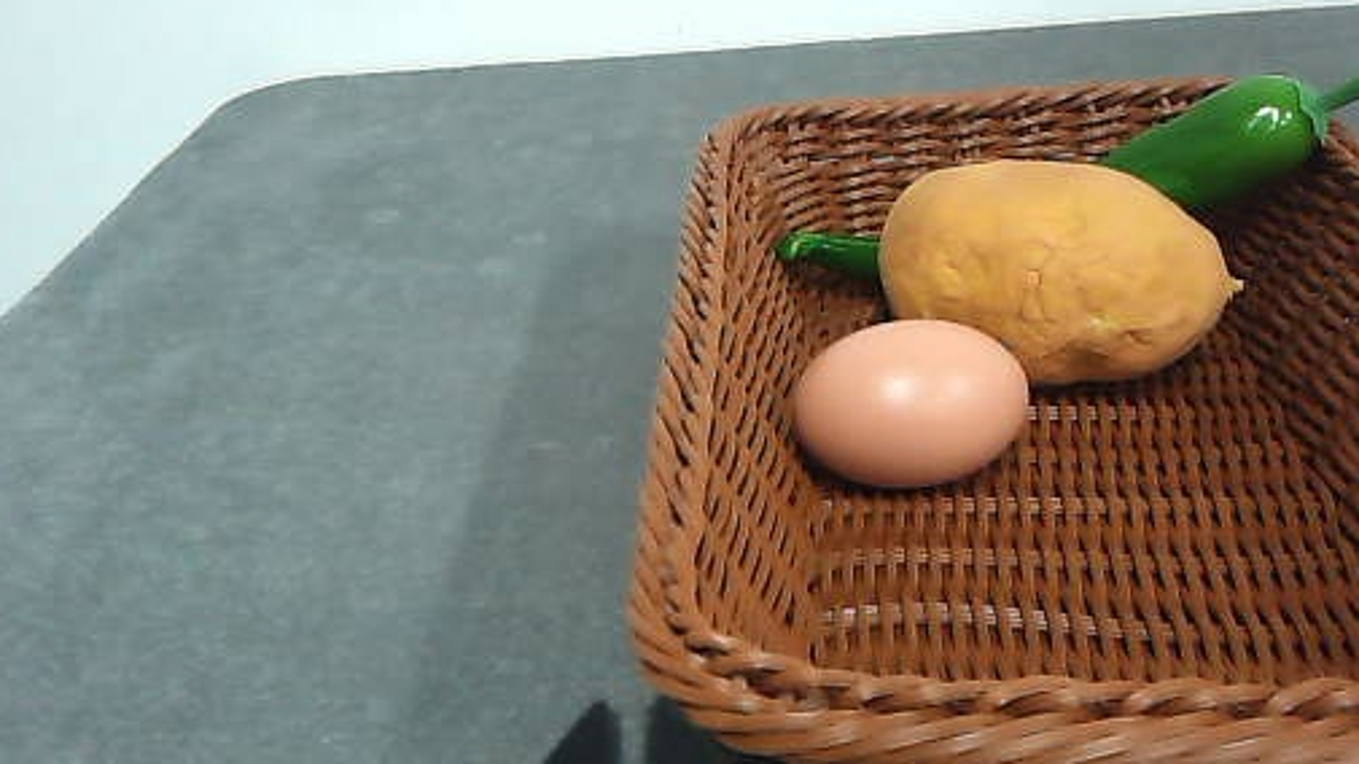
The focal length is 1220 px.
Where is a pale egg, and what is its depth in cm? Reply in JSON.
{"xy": [913, 402], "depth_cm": 30.1}
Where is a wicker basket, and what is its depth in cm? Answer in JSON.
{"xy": [719, 633], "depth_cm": 21.0}
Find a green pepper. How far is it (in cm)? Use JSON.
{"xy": [1217, 135], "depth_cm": 36.2}
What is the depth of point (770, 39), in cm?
69.7
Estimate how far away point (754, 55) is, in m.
0.69
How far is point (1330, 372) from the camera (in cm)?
32.2
